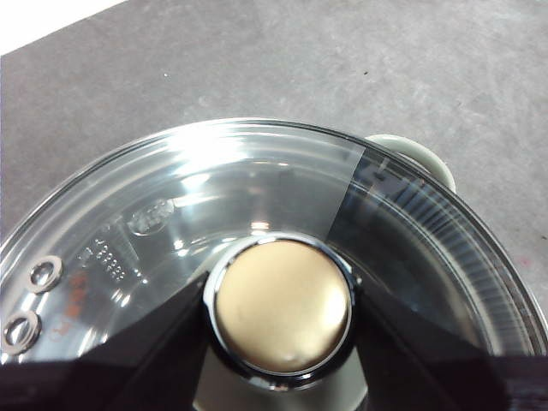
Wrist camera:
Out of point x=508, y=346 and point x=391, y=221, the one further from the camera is point x=391, y=221.
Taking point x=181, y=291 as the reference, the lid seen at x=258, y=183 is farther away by 9.4cm.
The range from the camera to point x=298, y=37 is 48.2cm.
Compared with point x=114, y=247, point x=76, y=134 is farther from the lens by 19.0cm.
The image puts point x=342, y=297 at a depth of 10.7cm.
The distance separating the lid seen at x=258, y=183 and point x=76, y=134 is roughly 25.8cm.
